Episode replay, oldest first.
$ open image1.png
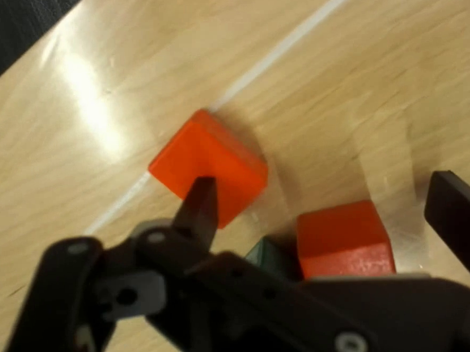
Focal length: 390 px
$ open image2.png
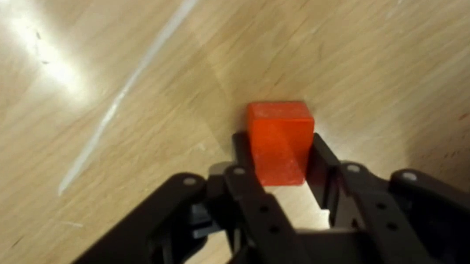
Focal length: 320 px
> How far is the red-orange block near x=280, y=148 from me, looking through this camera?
Around 14.7 cm.
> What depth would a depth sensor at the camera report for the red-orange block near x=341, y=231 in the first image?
It's roughly 14.9 cm from the lens.
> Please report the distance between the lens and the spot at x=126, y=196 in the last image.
The depth is 17.9 cm.
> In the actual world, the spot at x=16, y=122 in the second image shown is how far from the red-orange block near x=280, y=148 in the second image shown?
About 12.9 cm.
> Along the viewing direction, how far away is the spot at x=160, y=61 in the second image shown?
I'd say 14.6 cm.
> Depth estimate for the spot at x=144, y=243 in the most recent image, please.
Roughly 8.6 cm.
